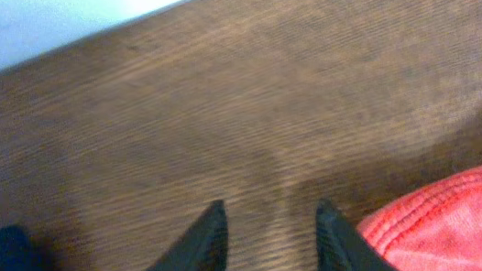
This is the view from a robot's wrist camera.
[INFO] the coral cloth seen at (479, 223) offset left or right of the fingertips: 2.5 inches right
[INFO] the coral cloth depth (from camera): 3.6 inches
